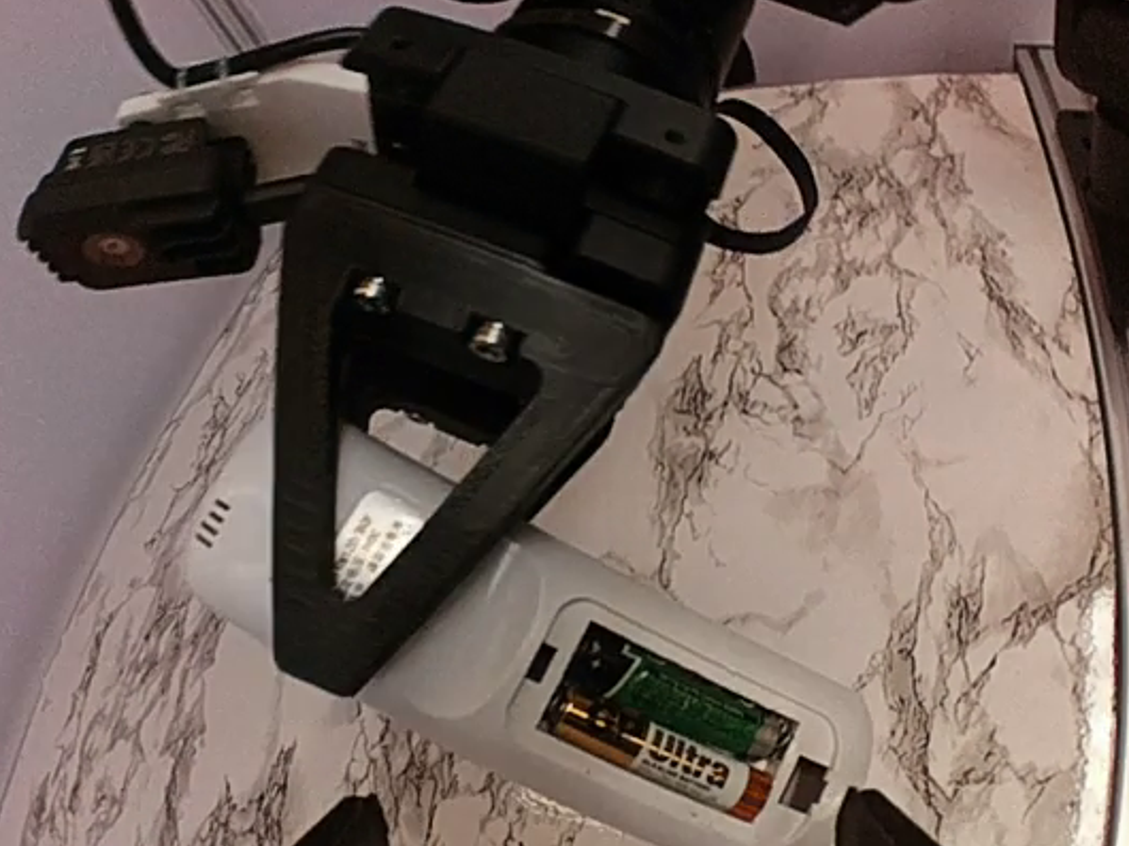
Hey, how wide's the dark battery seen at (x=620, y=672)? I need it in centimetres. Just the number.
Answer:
1.0
